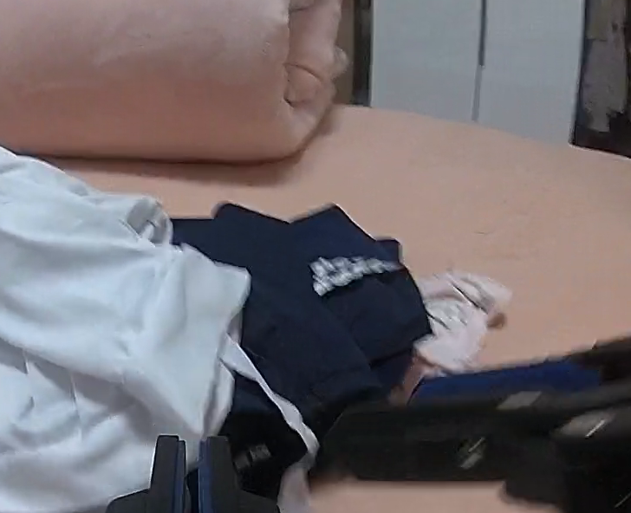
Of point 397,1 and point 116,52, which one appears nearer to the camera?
point 116,52

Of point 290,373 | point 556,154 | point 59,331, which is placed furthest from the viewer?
point 556,154

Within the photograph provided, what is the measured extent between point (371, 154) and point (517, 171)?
0.22 meters

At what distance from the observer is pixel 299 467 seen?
197 mm

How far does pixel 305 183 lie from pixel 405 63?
4.849 feet

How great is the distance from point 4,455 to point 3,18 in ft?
2.33

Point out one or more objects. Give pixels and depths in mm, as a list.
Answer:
- pink bed (588, 256): 497 mm
- rolled pink quilt (146, 29): 599 mm
- white garment (58, 343): 154 mm

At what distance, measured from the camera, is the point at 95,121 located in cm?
68.4

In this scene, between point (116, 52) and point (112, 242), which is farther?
point (116, 52)

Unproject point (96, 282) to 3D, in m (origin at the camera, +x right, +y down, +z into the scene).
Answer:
(-0.076, 0.009, 0.174)

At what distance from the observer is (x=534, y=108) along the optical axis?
6.039ft

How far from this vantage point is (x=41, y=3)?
59.9cm

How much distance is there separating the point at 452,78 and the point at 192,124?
145.2 cm

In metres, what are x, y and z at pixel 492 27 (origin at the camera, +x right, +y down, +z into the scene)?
(0.679, -0.822, 1.746)

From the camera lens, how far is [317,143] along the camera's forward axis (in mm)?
742

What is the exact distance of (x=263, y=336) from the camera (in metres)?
0.23

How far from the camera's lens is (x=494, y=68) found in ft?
5.95

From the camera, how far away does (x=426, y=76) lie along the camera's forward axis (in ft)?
6.19
